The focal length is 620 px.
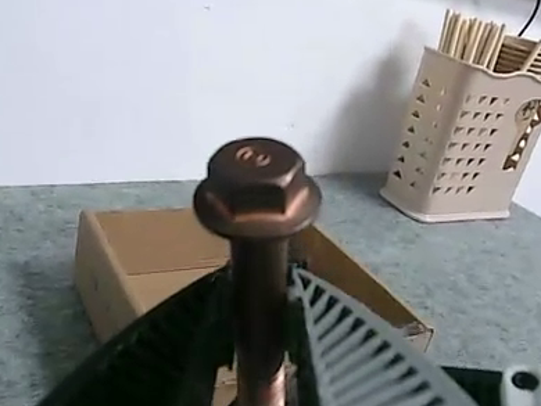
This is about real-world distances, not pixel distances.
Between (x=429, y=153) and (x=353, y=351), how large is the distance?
0.56 meters

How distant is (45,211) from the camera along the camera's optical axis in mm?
488

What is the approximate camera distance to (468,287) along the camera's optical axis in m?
0.53

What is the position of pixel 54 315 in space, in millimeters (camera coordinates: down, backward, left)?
(66, -373, 127)

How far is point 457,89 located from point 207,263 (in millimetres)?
304

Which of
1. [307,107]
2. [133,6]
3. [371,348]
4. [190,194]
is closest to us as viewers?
[371,348]

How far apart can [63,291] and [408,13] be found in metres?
0.47

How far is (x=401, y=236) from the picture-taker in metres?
0.60

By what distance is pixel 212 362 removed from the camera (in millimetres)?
111

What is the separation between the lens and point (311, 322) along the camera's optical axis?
103mm

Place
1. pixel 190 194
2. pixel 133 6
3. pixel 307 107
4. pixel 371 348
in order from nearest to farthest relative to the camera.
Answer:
pixel 371 348 → pixel 133 6 → pixel 190 194 → pixel 307 107

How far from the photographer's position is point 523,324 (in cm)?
49.4

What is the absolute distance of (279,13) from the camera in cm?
58.2

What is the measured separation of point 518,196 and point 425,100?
1.300 feet

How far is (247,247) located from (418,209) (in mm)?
567

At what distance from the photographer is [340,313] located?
10.4 cm

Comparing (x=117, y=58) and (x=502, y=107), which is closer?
(x=117, y=58)

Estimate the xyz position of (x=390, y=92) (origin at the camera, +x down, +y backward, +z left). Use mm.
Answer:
(-127, -712, -138)

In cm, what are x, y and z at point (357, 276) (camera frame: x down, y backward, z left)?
(4.7, -40.1, -5.6)

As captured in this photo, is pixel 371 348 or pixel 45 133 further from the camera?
pixel 45 133

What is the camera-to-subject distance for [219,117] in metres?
0.60

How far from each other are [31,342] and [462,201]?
1.529 ft

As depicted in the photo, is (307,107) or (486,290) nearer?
(486,290)
